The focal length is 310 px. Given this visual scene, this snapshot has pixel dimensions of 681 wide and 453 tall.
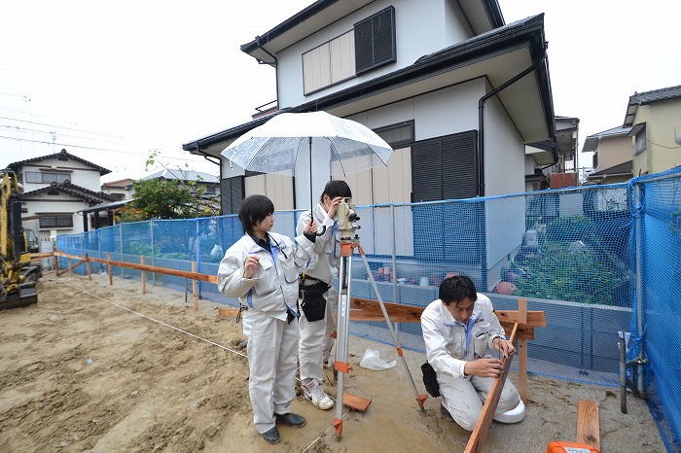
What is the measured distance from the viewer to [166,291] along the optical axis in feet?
26.5

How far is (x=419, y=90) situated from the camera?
5324 millimetres

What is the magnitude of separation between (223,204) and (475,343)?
8621 mm

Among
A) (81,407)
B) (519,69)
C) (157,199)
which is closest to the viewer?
(81,407)

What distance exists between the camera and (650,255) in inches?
100

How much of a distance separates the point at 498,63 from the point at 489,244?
277 centimetres

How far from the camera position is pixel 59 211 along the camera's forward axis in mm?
20297

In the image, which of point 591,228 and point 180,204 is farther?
point 180,204

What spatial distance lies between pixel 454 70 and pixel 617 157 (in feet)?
72.4

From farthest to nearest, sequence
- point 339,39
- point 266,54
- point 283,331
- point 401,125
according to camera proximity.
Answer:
point 266,54, point 339,39, point 401,125, point 283,331

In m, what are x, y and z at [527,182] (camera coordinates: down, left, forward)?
(-2.08, -8.80, 14.38)

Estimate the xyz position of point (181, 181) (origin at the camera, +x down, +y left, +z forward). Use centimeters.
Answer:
(-184, 648, 1247)

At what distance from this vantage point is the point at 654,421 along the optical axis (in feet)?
7.68

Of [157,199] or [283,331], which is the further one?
[157,199]

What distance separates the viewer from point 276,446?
229cm

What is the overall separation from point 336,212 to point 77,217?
86.0 feet

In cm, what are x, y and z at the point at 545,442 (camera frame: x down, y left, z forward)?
(157, -148, 221)

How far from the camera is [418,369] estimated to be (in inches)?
134

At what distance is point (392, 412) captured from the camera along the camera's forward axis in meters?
2.65

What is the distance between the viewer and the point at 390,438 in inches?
91.7

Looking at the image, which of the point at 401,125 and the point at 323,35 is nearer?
the point at 401,125

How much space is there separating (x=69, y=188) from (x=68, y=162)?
167 inches

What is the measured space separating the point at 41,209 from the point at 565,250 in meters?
27.2
